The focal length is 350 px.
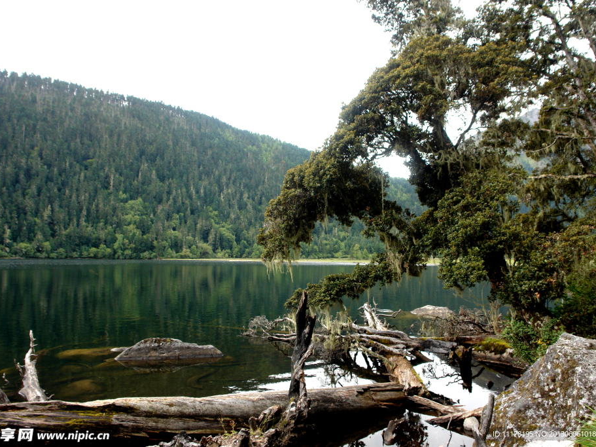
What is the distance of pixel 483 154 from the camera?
42.7 ft

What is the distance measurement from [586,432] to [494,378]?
371 inches

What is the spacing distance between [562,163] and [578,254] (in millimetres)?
5259

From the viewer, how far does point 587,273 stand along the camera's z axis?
887cm

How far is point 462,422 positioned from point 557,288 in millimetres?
4485

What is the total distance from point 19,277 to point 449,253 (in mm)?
57692

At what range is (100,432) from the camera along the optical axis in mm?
6487

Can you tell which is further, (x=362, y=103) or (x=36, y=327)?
(x=36, y=327)

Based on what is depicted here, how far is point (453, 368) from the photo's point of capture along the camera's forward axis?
13738mm

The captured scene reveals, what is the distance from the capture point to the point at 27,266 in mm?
74695

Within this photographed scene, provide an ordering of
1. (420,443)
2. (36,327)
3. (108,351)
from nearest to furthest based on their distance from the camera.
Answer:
(420,443)
(108,351)
(36,327)

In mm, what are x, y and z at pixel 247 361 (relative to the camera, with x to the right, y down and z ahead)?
(-2175, 5997, 15291)

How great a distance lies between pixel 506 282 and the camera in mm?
10306

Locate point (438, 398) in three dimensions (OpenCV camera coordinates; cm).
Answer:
(390, 485, 960)

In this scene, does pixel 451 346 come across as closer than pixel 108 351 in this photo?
Yes

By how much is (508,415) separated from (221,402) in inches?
220

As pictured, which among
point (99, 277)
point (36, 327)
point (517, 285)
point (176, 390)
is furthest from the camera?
point (99, 277)

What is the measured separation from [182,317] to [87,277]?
3462cm

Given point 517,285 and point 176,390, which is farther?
point 176,390

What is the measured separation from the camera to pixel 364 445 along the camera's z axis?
7.70m

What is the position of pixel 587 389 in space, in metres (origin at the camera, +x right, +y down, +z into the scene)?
(4.71, 2.70, 5.60)

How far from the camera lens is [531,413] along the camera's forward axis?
591 cm

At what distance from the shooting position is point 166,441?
683 centimetres
